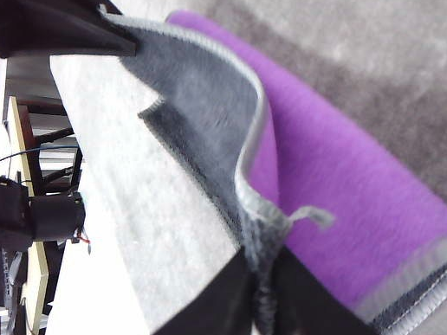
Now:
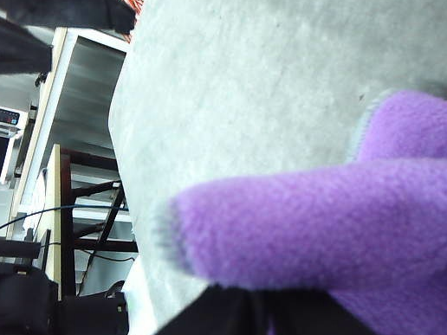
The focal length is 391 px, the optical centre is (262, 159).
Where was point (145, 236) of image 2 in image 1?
[87, 147]
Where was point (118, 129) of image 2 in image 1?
[58, 71]
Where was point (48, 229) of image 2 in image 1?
[18, 171]
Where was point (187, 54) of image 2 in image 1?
out of view
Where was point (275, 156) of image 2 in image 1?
hidden
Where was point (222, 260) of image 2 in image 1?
moved
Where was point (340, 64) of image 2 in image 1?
[171, 0]
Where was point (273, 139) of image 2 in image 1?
hidden
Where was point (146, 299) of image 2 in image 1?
[93, 189]
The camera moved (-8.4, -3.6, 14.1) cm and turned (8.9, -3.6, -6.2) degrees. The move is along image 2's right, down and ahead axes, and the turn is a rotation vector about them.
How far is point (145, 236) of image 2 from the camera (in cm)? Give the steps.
In image 1: (87, 147)
Lens distortion: small
Corrected for the turn = (87, 147) rotated by (-8.9, 3.6, 6.2) degrees = (114, 190)
Shift in y = 190 - 236 = -46 px
Pixels from centre = 190 - 159 = 31 px
Depth = (focal length * move down - pixels from centre * move ahead) / shift = (391 * (-3.6) - 31 * 14.1) / (-46) = (-1407.6 - 437.1) / (-46) = -1844.7 / (-46) = 40.1 cm
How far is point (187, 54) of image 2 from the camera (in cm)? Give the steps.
In image 1: out of view, so can't triangulate
Estimated depth ≈ 40.9 cm
